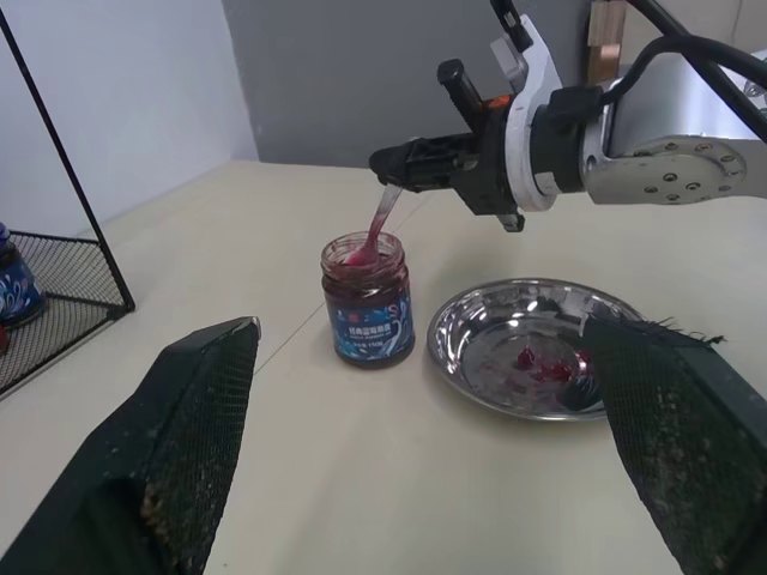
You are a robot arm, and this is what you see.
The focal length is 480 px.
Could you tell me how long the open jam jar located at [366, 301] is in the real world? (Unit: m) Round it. about 0.09 m
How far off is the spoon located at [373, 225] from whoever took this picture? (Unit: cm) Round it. about 30 cm
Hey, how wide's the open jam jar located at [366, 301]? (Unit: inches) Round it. about 2 in
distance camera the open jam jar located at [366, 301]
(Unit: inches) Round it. about 11 in
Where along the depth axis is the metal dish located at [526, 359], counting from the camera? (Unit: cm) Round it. about 30 cm
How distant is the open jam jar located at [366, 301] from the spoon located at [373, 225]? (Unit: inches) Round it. about 2 in
